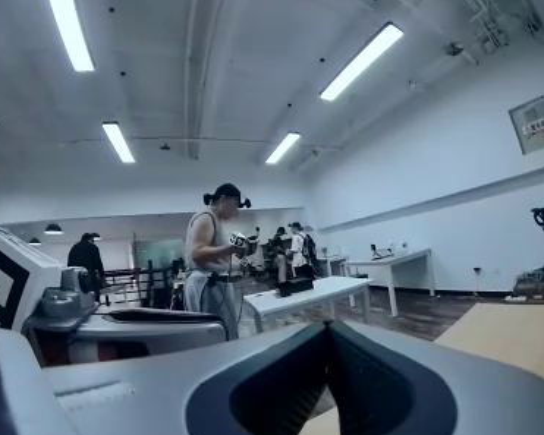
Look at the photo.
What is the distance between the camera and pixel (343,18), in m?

Approx. 1.724 m

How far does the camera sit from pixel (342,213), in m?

Approx. 4.341 m

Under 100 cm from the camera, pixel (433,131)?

No

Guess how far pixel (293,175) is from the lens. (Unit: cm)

Approx. 527.0 cm

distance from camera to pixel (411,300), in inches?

Approx. 100.6 in

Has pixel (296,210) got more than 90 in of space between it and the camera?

Yes

